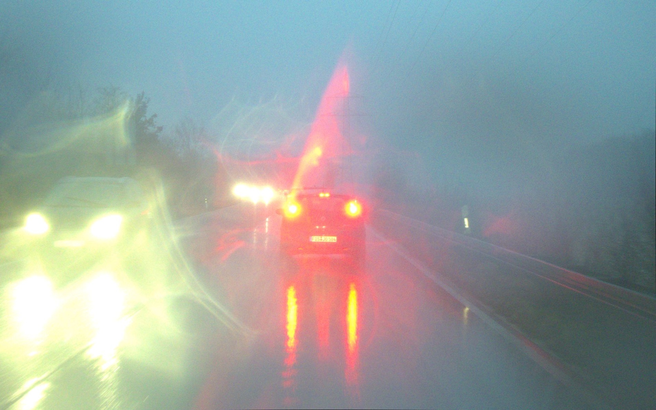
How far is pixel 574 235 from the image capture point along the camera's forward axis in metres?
14.7

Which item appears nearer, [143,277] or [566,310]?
[566,310]

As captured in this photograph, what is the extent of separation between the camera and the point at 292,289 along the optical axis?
853 inches

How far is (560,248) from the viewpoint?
1533 centimetres

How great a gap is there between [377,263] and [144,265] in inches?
183

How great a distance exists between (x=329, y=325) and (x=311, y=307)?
1.66 feet

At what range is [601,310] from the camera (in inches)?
510

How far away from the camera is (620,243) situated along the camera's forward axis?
12610 mm

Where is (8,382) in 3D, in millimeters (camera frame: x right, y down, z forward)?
(-2434, 1384, 8980)

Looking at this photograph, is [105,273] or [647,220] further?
[105,273]

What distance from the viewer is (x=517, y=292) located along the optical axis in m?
16.3

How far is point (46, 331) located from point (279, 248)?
10075 mm

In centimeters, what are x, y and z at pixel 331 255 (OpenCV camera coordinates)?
(10, 100, 2155)

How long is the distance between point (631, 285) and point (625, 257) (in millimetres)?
405

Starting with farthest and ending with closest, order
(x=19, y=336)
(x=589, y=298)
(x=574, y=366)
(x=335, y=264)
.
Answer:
(x=335, y=264) > (x=589, y=298) > (x=19, y=336) > (x=574, y=366)

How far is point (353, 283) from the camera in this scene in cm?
2158

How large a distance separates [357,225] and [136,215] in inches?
183

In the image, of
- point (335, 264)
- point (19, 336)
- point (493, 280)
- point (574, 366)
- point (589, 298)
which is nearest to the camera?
point (574, 366)

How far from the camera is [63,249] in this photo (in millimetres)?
22672

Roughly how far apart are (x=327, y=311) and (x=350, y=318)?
45 centimetres

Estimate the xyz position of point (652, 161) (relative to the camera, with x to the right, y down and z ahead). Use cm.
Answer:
(319, -38, 1144)

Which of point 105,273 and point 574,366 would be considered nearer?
point 574,366

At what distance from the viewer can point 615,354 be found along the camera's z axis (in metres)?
10.4
